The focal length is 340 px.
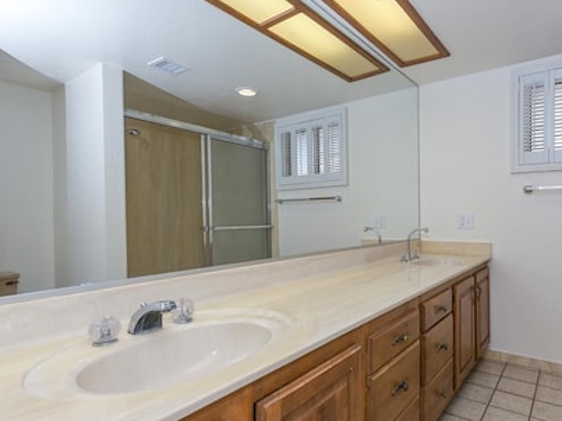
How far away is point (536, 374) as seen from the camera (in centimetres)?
200

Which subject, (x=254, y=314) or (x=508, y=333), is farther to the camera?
(x=508, y=333)

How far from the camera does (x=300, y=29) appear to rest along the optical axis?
1762mm

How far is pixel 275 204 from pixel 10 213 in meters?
0.97

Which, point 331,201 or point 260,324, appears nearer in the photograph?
point 260,324

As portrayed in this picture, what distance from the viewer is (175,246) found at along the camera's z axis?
1337mm

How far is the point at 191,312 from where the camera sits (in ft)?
3.65

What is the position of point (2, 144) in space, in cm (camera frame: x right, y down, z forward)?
(-69, -17, 103)

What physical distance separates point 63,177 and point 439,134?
2.36 m

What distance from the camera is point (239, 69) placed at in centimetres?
160

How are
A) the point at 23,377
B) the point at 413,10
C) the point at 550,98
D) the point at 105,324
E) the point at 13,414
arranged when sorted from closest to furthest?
the point at 13,414 → the point at 23,377 → the point at 105,324 → the point at 413,10 → the point at 550,98

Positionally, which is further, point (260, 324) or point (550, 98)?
point (550, 98)

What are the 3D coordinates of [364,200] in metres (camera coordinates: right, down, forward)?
(0.57, -0.07, 2.20)

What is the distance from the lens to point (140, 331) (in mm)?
1012

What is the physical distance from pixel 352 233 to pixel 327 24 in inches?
46.9

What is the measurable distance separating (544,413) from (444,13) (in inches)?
86.5

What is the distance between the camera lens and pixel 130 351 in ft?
3.13

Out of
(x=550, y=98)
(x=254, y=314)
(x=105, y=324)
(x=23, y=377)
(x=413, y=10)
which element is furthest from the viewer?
(x=550, y=98)

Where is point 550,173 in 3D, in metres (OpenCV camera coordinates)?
(1.78, -0.25, 1.97)

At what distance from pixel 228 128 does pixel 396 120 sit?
142cm

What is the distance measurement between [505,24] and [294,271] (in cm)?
174

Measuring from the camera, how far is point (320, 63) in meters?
1.91

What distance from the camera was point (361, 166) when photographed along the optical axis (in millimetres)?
2218
